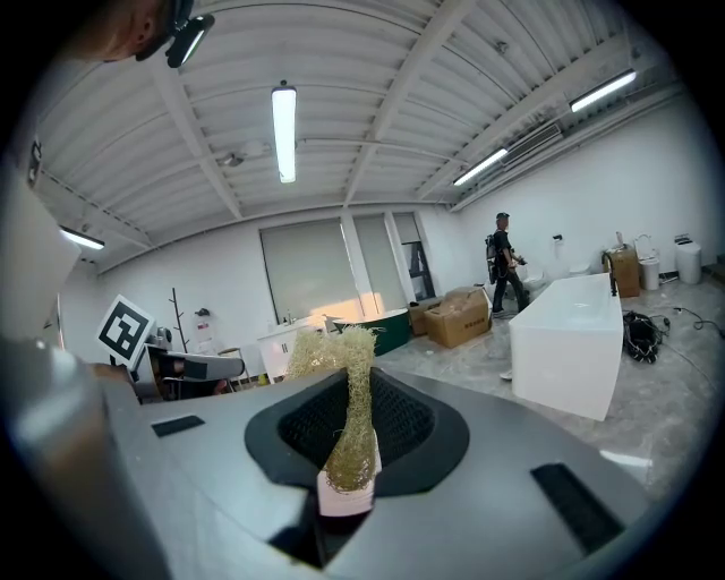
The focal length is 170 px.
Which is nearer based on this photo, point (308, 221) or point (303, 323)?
point (303, 323)

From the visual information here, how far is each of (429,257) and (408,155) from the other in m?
2.239

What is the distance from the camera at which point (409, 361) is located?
200.2cm

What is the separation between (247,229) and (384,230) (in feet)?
8.947

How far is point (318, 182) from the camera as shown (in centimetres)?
254.5

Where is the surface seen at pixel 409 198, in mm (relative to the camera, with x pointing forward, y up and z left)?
(3532, 1943, -1083)

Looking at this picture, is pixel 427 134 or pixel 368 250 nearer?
pixel 427 134

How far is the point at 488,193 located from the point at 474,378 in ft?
13.485

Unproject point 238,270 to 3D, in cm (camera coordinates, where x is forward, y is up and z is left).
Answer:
(254.6, 25.9, 207.9)

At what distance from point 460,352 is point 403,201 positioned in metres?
3.160

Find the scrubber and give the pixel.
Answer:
(347, 435)

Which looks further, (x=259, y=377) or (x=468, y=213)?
(x=468, y=213)

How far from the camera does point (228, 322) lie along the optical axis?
237.6 centimetres

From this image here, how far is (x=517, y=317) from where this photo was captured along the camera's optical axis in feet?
3.213

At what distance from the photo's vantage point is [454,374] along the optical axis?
4.735 ft

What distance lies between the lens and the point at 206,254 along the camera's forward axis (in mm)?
2368

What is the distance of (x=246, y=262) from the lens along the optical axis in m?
2.607

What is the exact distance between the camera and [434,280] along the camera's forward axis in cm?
381.2
